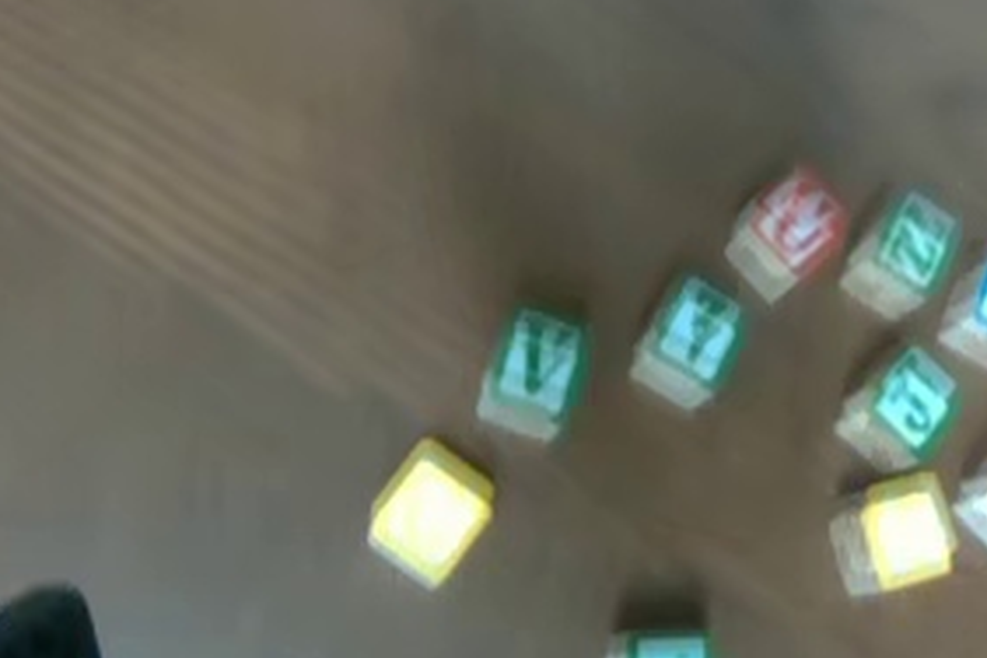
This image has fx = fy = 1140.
- Considering only the image's vertical axis, to reach the B-sided cube located at (x=785, y=239), which way does the yellow cube located at (x=435, y=502) need to move?
- up
- Imagine someone sliding the B-sided cube located at (x=785, y=239) over to the yellow cube located at (x=435, y=502). Right or left, in the image?
- left
- Is the width of the yellow cube located at (x=435, y=502) larger than 5 centimetres?
- no
